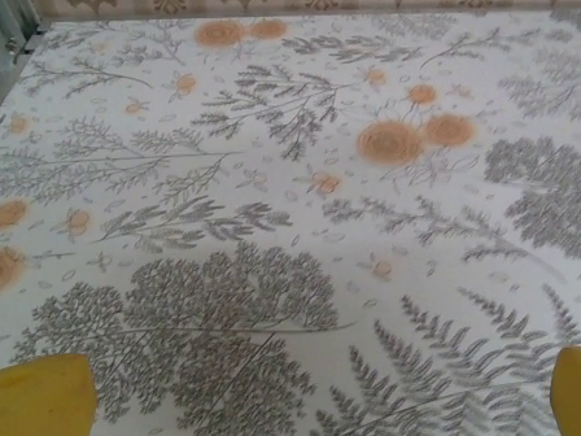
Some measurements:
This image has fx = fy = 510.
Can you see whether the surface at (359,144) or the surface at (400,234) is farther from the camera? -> The surface at (359,144)
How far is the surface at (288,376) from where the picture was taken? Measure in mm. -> Approximately 235 millimeters
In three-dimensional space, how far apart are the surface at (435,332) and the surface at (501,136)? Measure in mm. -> Approximately 148 millimeters
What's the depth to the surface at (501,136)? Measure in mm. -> Approximately 319 millimeters
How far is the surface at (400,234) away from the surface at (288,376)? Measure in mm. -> Approximately 98 millimeters
